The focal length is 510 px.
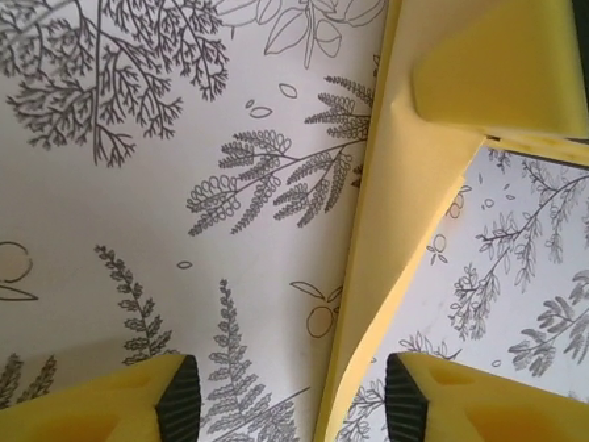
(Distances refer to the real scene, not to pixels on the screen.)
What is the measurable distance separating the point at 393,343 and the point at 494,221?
0.207ft

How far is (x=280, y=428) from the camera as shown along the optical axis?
12.5 centimetres

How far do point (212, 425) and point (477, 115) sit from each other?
0.089 meters

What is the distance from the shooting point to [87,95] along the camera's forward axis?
0.095 meters

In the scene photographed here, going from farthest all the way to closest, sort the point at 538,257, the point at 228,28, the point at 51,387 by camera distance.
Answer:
the point at 538,257, the point at 228,28, the point at 51,387

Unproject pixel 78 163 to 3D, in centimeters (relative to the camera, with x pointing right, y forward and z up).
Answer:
(-4.1, 9.4, 1.1)

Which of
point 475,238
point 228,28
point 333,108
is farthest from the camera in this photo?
point 475,238

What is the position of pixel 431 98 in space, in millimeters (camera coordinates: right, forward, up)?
(33, 122, 30)

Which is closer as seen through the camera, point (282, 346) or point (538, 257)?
point (282, 346)

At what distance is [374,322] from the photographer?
0.130 metres

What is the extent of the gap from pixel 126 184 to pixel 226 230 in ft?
0.081

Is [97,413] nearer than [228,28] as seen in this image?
Yes

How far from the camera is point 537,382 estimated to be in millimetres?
198

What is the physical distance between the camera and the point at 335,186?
13.5 cm

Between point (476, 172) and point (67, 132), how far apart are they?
5.18 inches

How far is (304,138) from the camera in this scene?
12.8 centimetres

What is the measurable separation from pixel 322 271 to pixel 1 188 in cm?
7.6

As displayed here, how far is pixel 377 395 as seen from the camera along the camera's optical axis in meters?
0.145

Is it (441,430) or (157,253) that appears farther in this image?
(157,253)

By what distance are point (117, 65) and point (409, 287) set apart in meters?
0.101

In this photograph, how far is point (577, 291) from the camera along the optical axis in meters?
0.220

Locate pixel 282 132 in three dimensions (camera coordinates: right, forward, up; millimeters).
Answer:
(-3, 124, 22)

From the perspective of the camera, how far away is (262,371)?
121 millimetres
